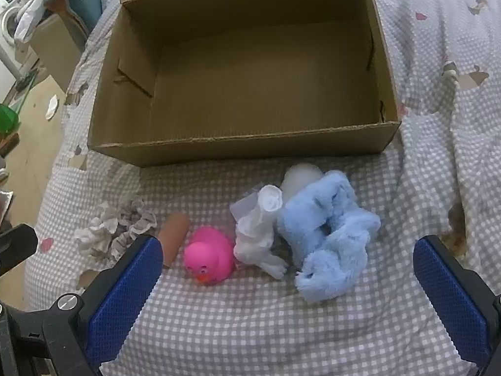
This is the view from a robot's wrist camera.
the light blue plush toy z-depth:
223 mm.
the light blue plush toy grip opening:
66 mm.
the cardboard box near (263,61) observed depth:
357 mm.
